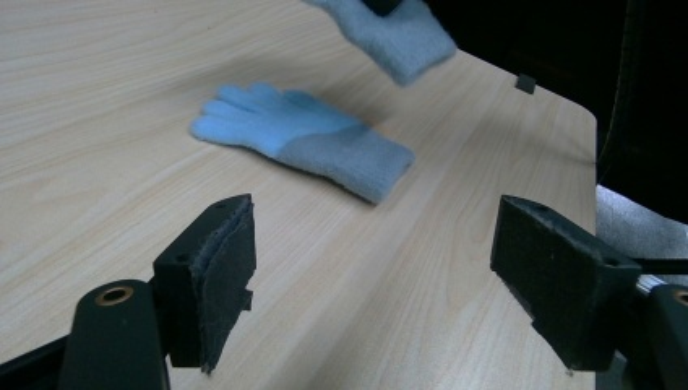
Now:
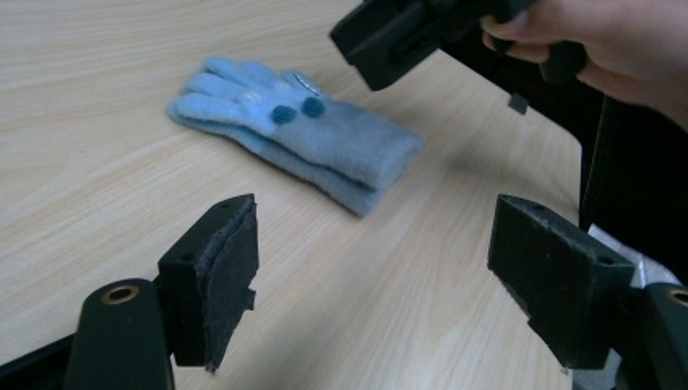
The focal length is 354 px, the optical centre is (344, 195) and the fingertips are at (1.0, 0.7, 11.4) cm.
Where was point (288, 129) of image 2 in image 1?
[296, 145]
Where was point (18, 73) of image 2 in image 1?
[61, 115]
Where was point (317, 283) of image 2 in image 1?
[337, 270]
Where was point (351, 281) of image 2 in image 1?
[368, 267]
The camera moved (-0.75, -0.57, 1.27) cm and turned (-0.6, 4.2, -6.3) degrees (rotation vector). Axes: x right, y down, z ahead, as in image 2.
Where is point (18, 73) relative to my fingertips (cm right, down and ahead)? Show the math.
Match in image 1: (61, 115)
Lens distortion: small
Corrected for the turn = (61, 115) rotated by (0.6, -4.2, 6.3) degrees = (27, 72)
Disparity in x = 27 − 18 = 9 px, too small to triangulate
Estimated depth ≈ 17.0 cm
Right of the camera ≈ -15.8 cm
Down from the camera ≈ -5.9 cm
Offset = (right, down, depth) − fingertips = (-15.8, -5.9, 17.0) − (1.0, 0.7, 11.4) = (-16.8, -6.6, 5.6) cm
Would closing now pinch that exact spot? no
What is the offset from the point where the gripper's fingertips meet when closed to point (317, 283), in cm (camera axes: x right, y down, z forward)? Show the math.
Match in image 1: (337, 270)
Lens distortion: small
Corrected for the turn = (337, 270) rotated by (0.6, -4.2, 6.3) degrees = (303, 264)
Disparity in y = 264 − 283 = -19 px
Pixels from centre = 264 − 195 = 69 px
Depth = (focal length × move down − pixels from centre × move ahead) ÷ disparity = (354 × (-0.57) − 69 × 1.27) ÷ (-19) = (-201.78 − 87.63) ÷ (-19) = -289.41 ÷ (-19) = 15.2 cm
Right of the camera = (x − centre x) × depth ÷ focal length = (317 − 344) × 15.2 ÷ 354 = -1.2 cm
Down from the camera = (y − centre y) × depth ÷ focal length = (283 − 195) × 15.2 ÷ 354 = 3.8 cm
Offset = (right, down, depth) − fingertips = (-1.2, 3.8, 15.2) − (1.0, 0.7, 11.4) = (-2.2, 3.1, 3.8) cm
Would closing now pinch that exact spot? no
